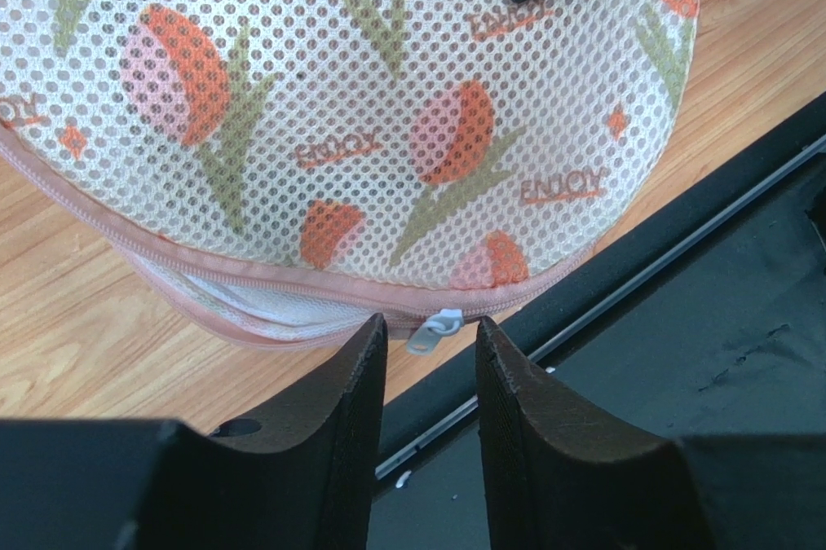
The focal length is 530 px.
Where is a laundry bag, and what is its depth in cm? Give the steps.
Location: (351, 141)
Endpoints: (6, 157), (657, 157)
Apparent size = 657 - 6 = 651 px
Real size: about 15.8 cm
Distance from the camera = focal length * real size / apparent size = 530 * 15.8 / 651 = 12.9 cm
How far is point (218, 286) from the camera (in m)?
0.140
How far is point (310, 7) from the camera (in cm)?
12.2
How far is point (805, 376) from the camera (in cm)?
23.2
